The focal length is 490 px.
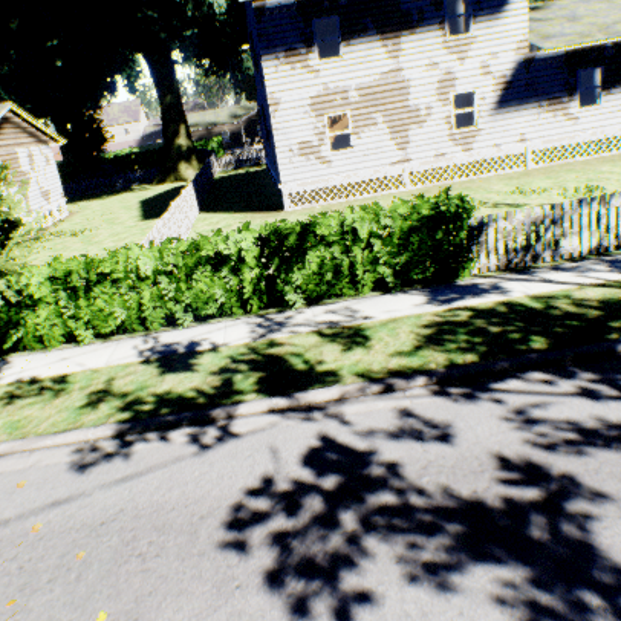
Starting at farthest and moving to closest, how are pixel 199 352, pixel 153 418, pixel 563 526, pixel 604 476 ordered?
pixel 199 352, pixel 153 418, pixel 604 476, pixel 563 526

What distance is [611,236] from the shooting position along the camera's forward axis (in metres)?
10.9

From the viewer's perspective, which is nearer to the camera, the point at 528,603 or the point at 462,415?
the point at 528,603

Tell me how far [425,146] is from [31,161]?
67.9 ft

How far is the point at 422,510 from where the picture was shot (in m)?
5.36

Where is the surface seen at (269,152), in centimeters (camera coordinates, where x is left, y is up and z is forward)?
(215, 828, 2448)

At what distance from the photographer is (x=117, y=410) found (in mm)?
7471

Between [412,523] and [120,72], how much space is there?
2882 inches

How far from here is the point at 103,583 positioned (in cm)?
491

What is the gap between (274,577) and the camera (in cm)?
482

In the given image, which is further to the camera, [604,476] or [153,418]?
[153,418]

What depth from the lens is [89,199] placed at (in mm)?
35505

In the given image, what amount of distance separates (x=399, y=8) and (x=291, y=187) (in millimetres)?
7804

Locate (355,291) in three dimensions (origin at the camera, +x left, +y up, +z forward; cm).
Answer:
(-94, 48, 1095)

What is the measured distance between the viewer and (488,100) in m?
19.3

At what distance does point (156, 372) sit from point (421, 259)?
559 centimetres

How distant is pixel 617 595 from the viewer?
443 cm

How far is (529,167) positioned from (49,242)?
21.4m

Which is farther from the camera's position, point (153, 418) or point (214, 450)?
point (153, 418)

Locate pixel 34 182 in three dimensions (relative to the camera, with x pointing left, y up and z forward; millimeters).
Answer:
(15238, 7032, 24801)

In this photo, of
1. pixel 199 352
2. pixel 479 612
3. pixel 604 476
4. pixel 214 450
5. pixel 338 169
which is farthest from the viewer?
pixel 338 169

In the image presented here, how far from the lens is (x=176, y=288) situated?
32.1ft

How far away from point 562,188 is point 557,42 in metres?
6.04
